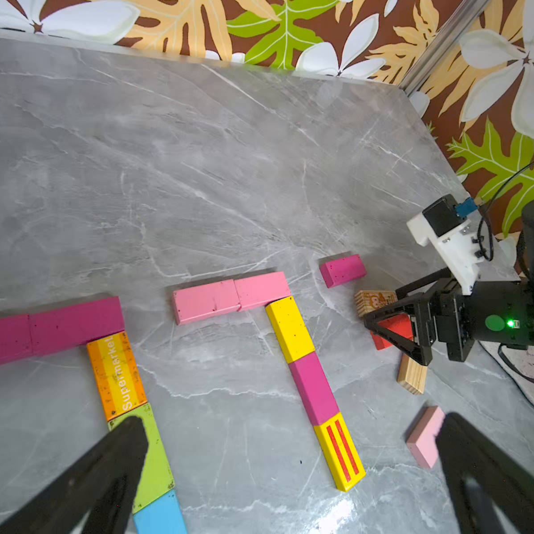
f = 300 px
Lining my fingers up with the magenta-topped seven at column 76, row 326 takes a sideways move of 17 cm to the left.
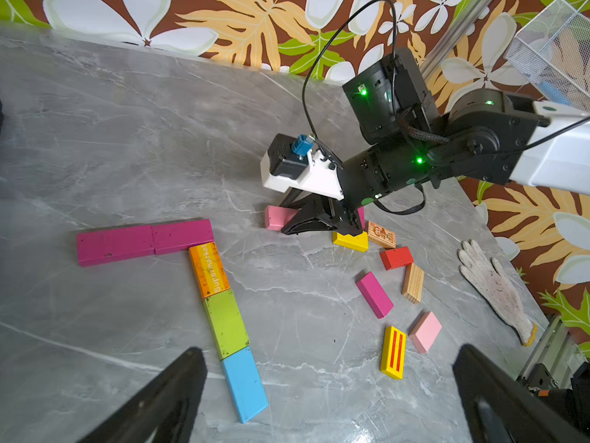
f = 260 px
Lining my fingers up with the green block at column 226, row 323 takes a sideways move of 11 cm to the left.
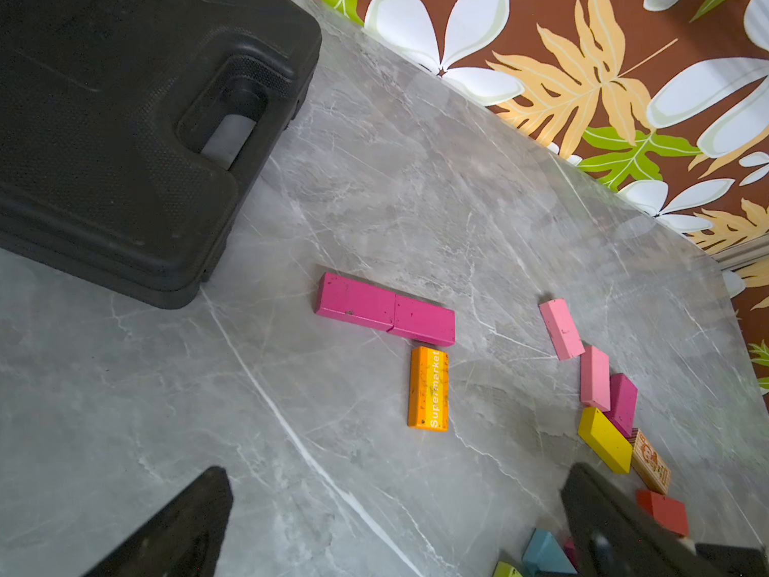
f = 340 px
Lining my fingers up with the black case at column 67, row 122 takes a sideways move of 15 cm to the left.
